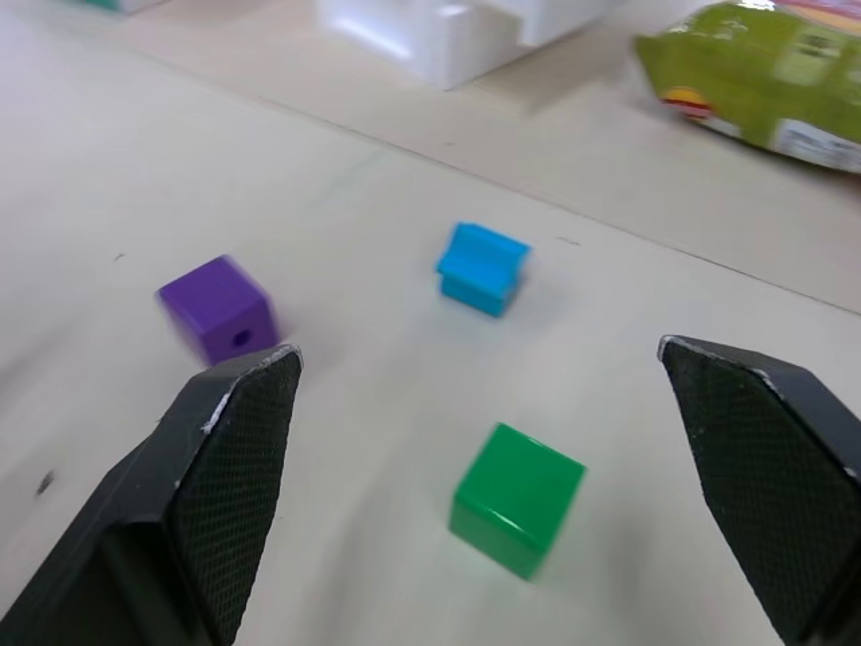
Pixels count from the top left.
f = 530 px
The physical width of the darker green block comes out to 0.028 m.
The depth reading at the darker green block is 0.142 m.
